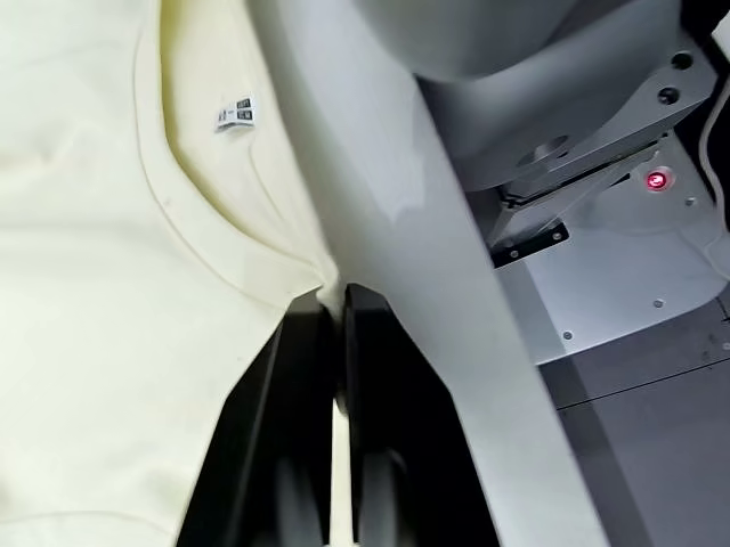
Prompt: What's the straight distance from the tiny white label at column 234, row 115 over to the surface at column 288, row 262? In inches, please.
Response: roughly 2.3 inches

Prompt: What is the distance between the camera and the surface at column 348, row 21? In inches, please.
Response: roughly 4.6 inches

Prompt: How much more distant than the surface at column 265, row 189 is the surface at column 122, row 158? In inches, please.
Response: roughly 1.0 inches

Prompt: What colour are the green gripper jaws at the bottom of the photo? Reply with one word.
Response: Black

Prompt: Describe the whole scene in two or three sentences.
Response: A pale, cream-coloured garment with a small tag inside its neckline covers the left side, and a black two-fingered gripper holds its edge. A light grey strip of surface runs diagonally down the middle. On the right there is grey metal equipment mounted on a plate, with a small red light or button and a pale cable.

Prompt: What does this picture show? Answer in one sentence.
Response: A black gripper is pinching the edge of a cream-coloured garment near its neckline, beside some grey metal equipment.

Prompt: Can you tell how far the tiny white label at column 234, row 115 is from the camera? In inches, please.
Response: roughly 4.9 inches

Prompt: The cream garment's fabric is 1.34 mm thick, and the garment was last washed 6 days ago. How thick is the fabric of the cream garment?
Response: 1.34 mm

